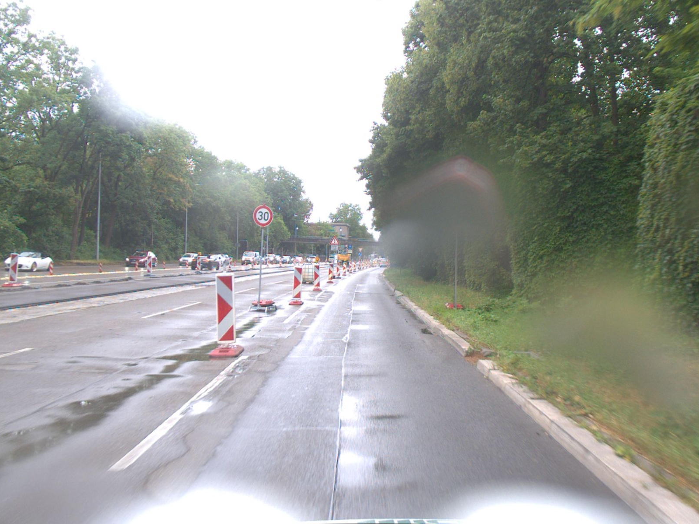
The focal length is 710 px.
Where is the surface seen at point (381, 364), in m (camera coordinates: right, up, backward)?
(0.48, -1.45, -10.48)

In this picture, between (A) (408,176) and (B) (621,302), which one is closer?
(B) (621,302)

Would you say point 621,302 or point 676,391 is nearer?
point 676,391

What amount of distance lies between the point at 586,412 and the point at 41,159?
56.2m

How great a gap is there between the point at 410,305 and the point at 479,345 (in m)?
12.6

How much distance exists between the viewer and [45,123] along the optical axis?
57.8 metres

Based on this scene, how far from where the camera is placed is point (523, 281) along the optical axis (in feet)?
69.5

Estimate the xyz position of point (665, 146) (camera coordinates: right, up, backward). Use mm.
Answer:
(5473, 1915, -12026)

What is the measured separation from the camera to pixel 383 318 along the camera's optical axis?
19013mm

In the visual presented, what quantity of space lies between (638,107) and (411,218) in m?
23.3

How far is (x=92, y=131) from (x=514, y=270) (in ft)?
148

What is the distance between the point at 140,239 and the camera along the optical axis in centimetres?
7657

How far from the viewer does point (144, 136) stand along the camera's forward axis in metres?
59.9

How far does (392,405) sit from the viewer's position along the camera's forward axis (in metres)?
7.28

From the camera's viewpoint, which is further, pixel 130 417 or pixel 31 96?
pixel 31 96

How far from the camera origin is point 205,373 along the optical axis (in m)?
9.47

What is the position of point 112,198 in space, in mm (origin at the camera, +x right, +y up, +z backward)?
(-24351, 6268, -73594)

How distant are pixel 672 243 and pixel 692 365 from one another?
3367 mm

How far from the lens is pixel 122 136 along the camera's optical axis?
59882mm

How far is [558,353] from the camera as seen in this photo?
9.78 m

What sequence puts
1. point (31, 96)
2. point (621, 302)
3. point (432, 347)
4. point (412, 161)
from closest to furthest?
point (432, 347)
point (621, 302)
point (412, 161)
point (31, 96)

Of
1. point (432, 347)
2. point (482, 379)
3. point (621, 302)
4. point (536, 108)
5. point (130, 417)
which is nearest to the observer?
point (130, 417)

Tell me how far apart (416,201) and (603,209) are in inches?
797
